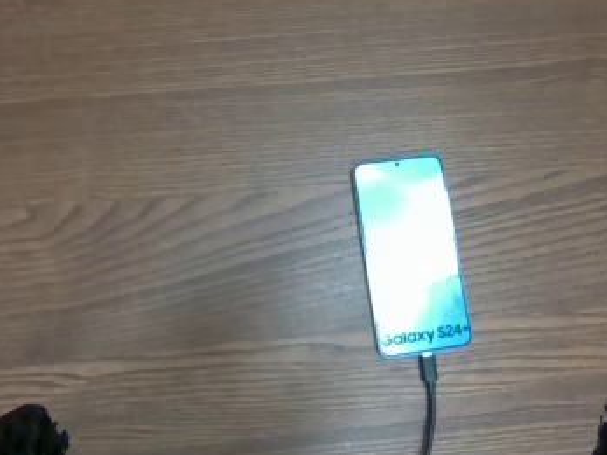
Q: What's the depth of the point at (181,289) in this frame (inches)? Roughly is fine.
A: 18 inches.
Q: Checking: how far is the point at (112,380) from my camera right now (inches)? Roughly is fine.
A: 17 inches.
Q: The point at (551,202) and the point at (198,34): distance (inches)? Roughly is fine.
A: 13 inches.
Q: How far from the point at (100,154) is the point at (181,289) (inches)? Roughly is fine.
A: 5 inches.
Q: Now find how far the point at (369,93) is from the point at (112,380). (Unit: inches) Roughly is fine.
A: 12 inches.
